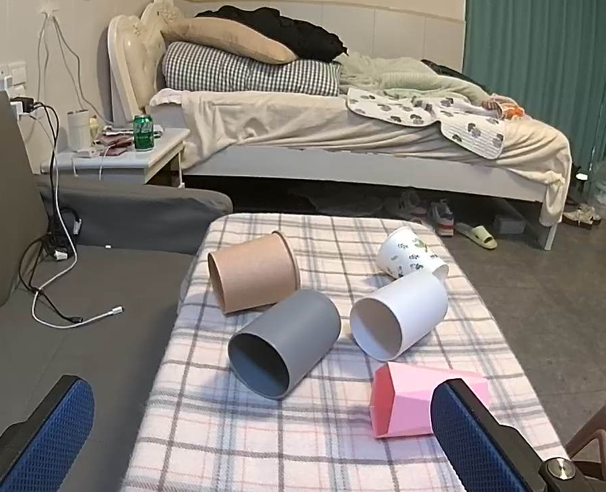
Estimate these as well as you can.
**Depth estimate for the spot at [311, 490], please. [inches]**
~11.0 in

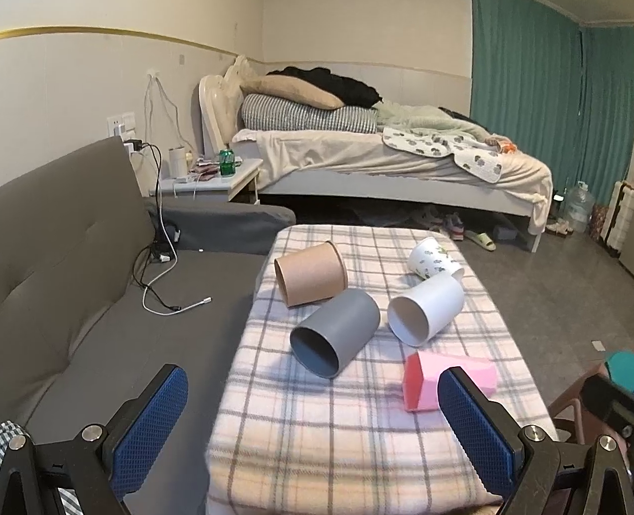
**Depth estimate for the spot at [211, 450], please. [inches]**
~9.7 in

